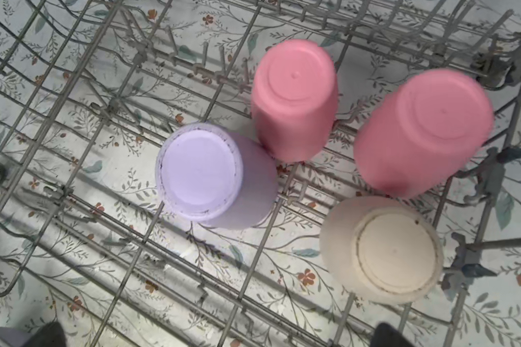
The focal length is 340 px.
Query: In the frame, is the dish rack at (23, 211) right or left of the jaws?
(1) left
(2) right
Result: 1
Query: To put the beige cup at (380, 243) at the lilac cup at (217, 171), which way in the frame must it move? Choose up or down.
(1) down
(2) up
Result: 2
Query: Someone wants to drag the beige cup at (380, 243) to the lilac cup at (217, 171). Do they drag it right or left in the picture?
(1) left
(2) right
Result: 1
